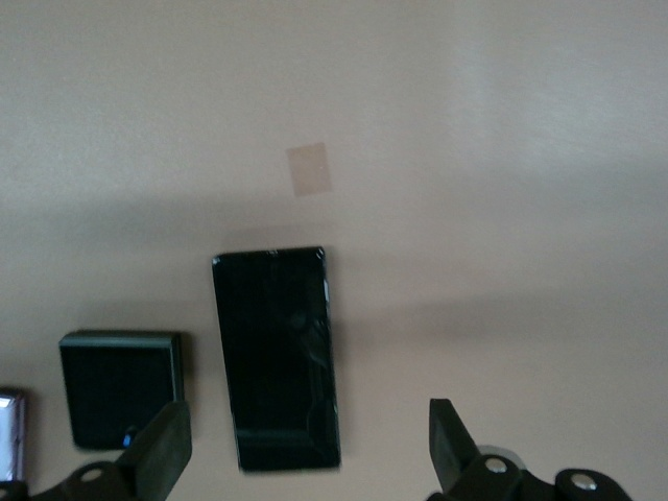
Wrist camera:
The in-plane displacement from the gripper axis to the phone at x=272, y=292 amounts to 3.0 cm left and 3.1 cm up.
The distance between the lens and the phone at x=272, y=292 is 25.2 cm.
